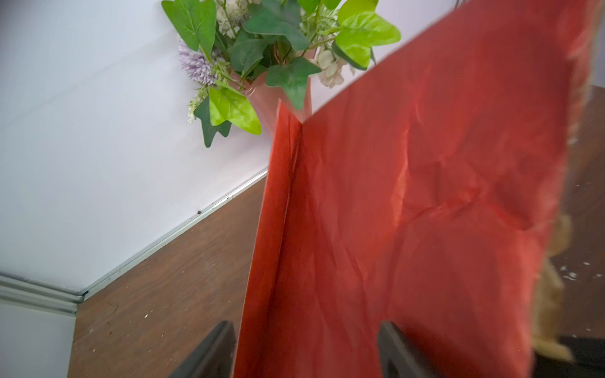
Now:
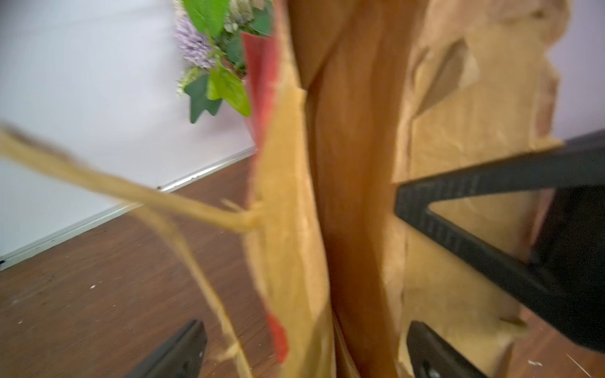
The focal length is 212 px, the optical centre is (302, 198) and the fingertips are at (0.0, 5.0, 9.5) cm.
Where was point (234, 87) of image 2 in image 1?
[240, 104]
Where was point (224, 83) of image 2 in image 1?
[227, 102]
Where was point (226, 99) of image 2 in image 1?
[232, 120]
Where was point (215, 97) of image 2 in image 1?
[219, 122]
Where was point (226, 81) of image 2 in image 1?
[230, 99]
